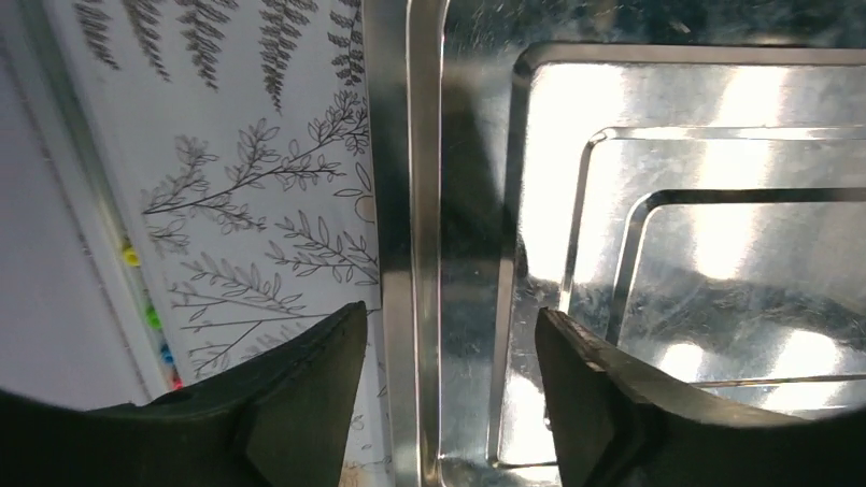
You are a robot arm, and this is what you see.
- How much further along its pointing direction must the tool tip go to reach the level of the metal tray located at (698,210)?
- 3.4 centimetres
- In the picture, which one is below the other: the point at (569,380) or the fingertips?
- the point at (569,380)
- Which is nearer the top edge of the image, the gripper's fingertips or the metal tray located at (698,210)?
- the metal tray located at (698,210)
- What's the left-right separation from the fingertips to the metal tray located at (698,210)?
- 8.5 centimetres to the right
